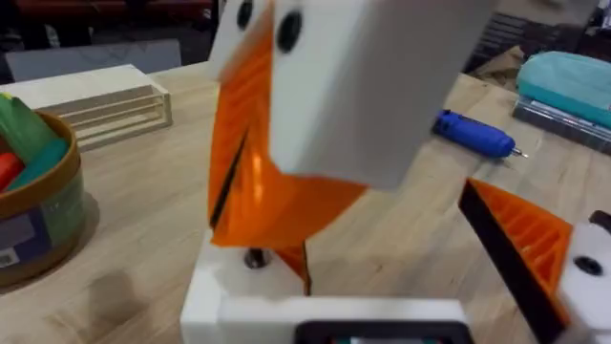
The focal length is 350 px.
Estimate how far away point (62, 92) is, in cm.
43.8
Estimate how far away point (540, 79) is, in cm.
68.4
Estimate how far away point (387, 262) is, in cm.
36.7
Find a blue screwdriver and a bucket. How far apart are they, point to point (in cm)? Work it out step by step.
Blue screwdriver: at (484, 139), depth ≈ 55.5 cm
Bucket: at (41, 206), depth ≈ 26.0 cm
Gap in the image plane ≈ 49.3 cm
Depth gap = 55.5 − 26.0 = 29.5 cm
Total distance = √(gap in the image plane² + depth gap²) = √(49.3² + 29.5²) = 57.5 cm
